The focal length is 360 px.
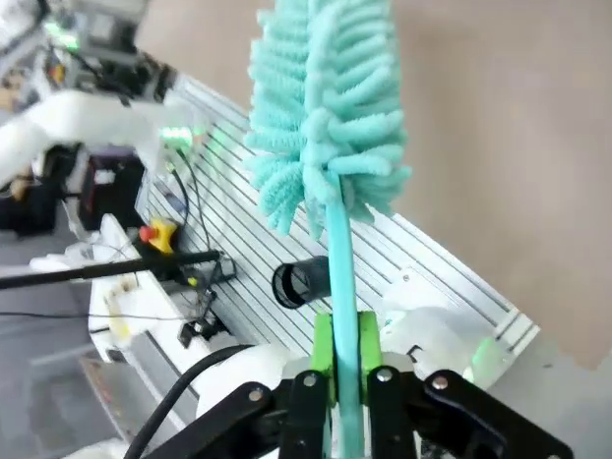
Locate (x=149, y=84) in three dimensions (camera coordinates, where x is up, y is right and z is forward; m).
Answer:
(0.966, -1.027, 2.078)

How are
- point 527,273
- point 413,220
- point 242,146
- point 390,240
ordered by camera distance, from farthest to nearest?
1. point 242,146
2. point 390,240
3. point 413,220
4. point 527,273

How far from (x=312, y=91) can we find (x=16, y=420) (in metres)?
2.71

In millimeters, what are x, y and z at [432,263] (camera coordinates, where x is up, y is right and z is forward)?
(-51, 190, 516)

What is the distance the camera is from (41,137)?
0.58 meters

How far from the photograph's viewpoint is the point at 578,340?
29.3cm

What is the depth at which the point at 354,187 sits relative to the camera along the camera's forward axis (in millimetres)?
146

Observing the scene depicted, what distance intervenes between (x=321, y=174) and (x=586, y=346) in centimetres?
36.4

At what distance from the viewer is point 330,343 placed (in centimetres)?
12.9

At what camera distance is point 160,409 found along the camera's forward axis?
37.4 cm

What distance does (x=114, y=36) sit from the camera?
84.65 inches

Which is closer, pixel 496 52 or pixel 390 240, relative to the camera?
pixel 496 52

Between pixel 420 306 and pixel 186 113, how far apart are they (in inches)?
28.03

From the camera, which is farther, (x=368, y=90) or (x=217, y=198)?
(x=217, y=198)

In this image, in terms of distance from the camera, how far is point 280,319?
0.71 m

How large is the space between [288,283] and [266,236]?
0.17 m

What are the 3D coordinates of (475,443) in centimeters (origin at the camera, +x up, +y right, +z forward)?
(-6.1, 4.9, 8.2)

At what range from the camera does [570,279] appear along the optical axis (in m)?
0.30

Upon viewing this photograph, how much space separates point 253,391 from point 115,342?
1093 mm

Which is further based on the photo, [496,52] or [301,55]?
[496,52]

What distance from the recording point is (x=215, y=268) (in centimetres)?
79.5

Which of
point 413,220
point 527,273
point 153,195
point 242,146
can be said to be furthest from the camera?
point 153,195

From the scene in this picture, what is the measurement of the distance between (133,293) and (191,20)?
71.4 cm
